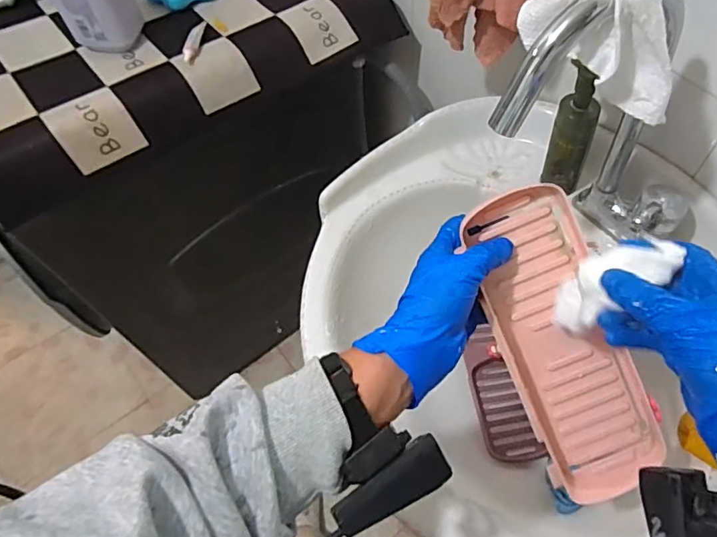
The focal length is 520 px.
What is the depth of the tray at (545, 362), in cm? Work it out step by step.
Edge pixels: (501, 195), (623, 494)
Physical span ≈ 26.0 cm
Span in the image = √((623 - 501)² + (494 - 195)²) = 323 px
Distance from the camera = focal length · physical span / span in the image = 520 · 26.0 / 323 = 41.9 cm
